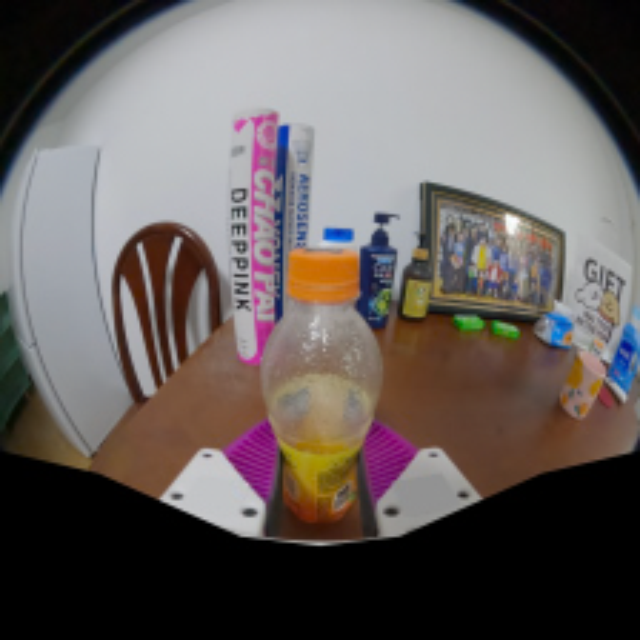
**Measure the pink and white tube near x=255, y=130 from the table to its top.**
~38.5 cm

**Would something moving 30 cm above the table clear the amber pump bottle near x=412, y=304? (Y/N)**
Y

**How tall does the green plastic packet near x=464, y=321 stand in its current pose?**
~2.6 cm

